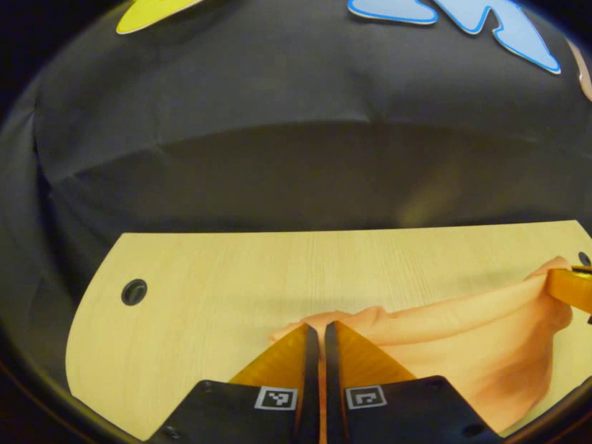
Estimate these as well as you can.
Prompt: How far away does the spot at pixel <209, 245> sit from the point where this was shot?
1: 255 millimeters 2: 127 millimeters 3: 180 millimeters 4: 363 millimeters
Response: 4

Prompt: How long would a straight line from the spot at pixel <456, 372> to the spot at pixel <262, 93> be?
1: 818 millimeters 2: 1547 millimeters 3: 2925 millimeters 4: 432 millimeters
Response: 4

Prompt: Guess how far the spot at pixel <456, 372> is from the lens.
1: 460 millimeters 2: 306 millimeters 3: 135 millimeters 4: 203 millimeters
Response: 3

Prompt: Work out how far the spot at pixel <217, 258> is from the camera's viewpoint.
1: 339 millimeters 2: 189 millimeters
Response: 1

Prompt: Find the real distance, not the image one, between the spot at pixel <141, 222> and the spot at pixel <369, 146>.
1: 471 millimeters 2: 253 millimeters 3: 73 millimeters 4: 136 millimeters
Response: 1

